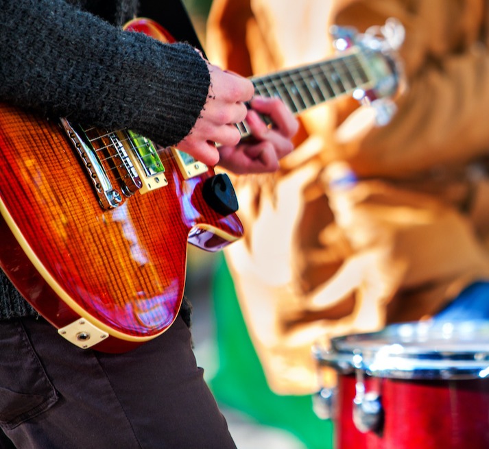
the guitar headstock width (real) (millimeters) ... 91
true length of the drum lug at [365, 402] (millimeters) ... 93
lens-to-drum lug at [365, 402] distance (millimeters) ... 1143
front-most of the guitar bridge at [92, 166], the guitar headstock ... guitar bridge
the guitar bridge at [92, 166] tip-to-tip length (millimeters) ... 91
